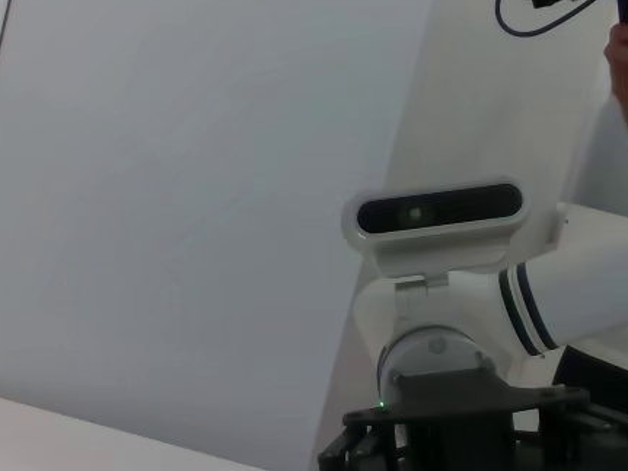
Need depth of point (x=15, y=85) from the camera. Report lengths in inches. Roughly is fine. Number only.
33
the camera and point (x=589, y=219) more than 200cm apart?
No.
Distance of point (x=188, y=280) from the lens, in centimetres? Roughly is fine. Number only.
87
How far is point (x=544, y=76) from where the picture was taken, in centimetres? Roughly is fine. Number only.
174
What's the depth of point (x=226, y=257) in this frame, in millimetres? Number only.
867
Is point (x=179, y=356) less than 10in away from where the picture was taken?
No.
